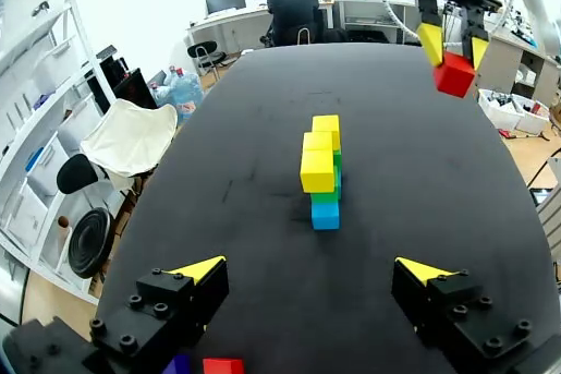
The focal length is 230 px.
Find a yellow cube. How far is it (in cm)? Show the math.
Position in the image: (316, 161)
Edges: (316, 151), (316, 192)
Size in pixels = 192 - 151 = 41 px
Physical size ≈ 4.1 cm
Distance from the camera = focal length · physical size / size in pixels = 230 · 4.1 / 41 = 23.0 cm
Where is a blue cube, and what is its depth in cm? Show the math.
Position in the image: (324, 213)
Edges: (312, 215), (339, 215)
Size in pixels = 339 - 312 = 27 px
Physical size ≈ 3.0 cm
Distance from the camera = focal length · physical size / size in pixels = 230 · 3.0 / 27 = 25.6 cm
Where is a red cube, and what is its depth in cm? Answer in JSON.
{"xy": [454, 74], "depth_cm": 15.6}
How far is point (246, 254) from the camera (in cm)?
25.9
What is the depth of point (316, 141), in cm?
24.1
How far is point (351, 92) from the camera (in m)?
0.467
